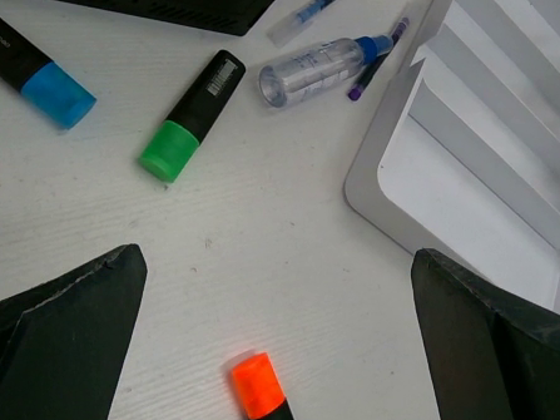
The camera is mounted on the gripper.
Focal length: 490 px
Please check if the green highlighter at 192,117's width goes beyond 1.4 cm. yes
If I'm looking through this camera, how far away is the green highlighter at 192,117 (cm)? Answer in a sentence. The camera sees the green highlighter at 192,117 at a depth of 32 cm.
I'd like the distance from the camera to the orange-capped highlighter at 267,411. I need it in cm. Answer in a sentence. Measured from the camera, the orange-capped highlighter at 267,411 is 31 cm away.
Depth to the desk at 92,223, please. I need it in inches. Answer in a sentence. The desk at 92,223 has a depth from the camera of 11 in.
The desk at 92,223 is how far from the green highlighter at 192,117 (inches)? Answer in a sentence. distance from the green highlighter at 192,117 to the desk at 92,223 is roughly 4 in
